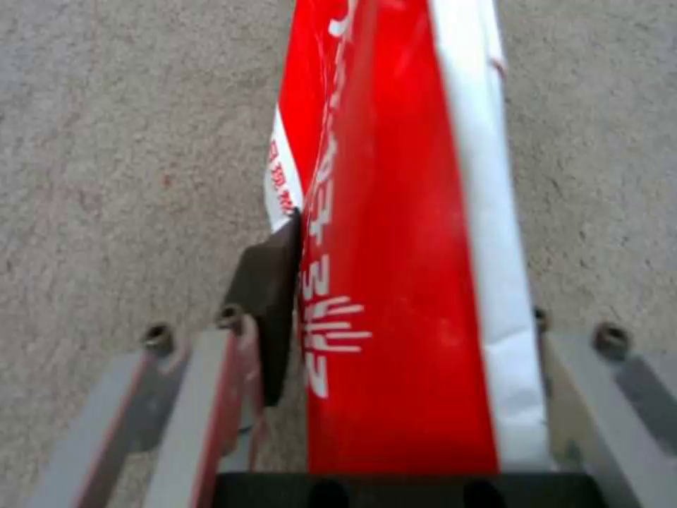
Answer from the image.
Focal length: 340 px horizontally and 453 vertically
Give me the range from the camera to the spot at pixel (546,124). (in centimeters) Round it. 18 cm
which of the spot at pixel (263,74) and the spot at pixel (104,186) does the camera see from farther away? the spot at pixel (263,74)
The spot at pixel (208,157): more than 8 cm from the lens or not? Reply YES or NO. YES
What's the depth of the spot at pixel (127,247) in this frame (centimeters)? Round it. 15 cm
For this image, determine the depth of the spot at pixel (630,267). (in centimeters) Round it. 16 cm
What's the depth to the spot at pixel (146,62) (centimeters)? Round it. 18 cm
